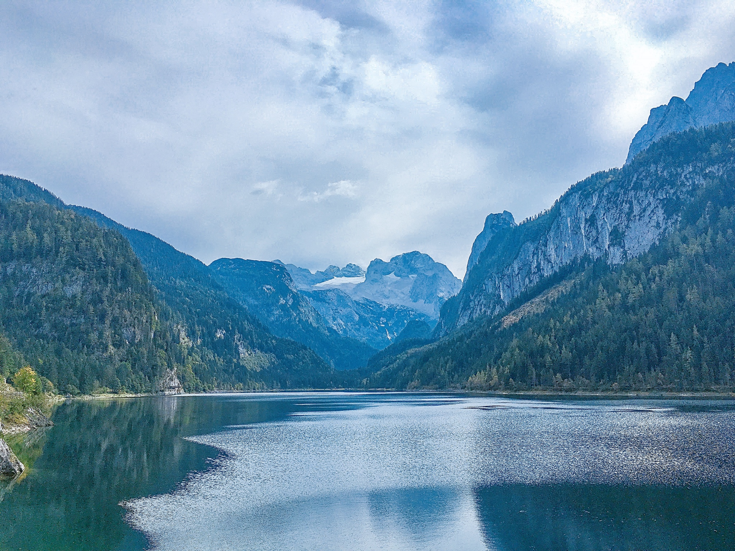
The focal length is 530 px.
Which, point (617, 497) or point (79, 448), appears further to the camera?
point (79, 448)

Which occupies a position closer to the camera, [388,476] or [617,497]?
[617,497]

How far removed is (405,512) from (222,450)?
41.2 metres

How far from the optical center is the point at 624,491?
150 ft

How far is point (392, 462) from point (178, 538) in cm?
3272

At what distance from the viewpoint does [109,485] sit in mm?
51812

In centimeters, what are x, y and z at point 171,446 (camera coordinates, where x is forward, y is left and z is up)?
(7769, 2881, -2522)

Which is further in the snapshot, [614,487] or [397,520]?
[614,487]

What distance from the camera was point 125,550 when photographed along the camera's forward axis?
32906mm

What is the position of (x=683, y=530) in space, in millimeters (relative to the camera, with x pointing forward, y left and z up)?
(34844, -20881, -16854)

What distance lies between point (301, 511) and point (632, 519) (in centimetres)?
2470

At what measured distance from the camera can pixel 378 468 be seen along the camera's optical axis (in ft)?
198

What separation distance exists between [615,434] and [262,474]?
53.8 m

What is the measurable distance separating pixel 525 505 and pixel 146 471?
135ft

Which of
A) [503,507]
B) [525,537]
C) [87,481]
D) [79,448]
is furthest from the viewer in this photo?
[79,448]

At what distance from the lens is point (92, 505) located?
144ft

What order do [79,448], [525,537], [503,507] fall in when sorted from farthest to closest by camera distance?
[79,448] > [503,507] > [525,537]

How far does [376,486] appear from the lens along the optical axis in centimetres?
5119

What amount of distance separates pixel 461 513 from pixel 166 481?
3041 cm

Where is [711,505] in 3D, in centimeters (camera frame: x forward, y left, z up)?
(4009, -2615, -1749)

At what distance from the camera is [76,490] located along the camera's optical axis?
4897 centimetres

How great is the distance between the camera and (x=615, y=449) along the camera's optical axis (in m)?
66.6

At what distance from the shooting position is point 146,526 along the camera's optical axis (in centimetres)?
3803
